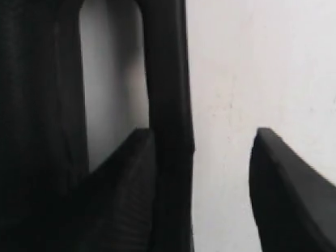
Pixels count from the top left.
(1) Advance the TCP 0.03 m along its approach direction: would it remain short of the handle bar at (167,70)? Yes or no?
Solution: no
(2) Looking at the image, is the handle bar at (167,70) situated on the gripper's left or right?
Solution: Going by the photo, left.
